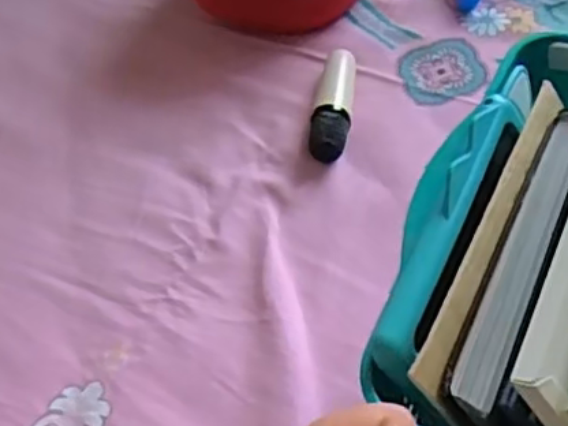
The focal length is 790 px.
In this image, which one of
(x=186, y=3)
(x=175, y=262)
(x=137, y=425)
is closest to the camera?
(x=137, y=425)

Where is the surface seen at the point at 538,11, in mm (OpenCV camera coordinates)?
(260, -205, 791)

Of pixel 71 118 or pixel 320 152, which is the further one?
pixel 71 118

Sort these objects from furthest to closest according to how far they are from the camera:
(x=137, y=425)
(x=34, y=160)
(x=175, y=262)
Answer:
1. (x=34, y=160)
2. (x=175, y=262)
3. (x=137, y=425)

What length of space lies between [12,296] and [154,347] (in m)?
0.14

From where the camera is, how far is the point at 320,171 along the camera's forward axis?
0.71 meters

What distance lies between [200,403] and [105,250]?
6.88 inches

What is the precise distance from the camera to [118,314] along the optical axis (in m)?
0.65

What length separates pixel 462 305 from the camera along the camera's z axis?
0.37 m

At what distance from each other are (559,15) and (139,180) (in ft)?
1.46

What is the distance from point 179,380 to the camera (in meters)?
0.61

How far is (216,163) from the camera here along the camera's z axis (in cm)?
74.3

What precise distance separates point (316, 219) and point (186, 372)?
168 mm

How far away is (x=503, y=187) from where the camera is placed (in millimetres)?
398

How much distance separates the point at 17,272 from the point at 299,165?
0.26 meters

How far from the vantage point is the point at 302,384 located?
0.58m

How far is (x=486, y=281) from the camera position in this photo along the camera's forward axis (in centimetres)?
38.2

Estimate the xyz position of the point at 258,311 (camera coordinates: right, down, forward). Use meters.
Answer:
(-0.020, 0.079, 0.635)

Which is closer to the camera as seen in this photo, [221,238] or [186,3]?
[221,238]

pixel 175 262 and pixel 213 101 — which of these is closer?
pixel 175 262

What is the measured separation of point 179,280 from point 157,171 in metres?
0.12

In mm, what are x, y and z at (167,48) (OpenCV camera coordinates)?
(-123, -174, 845)

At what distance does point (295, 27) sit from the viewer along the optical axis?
804 millimetres
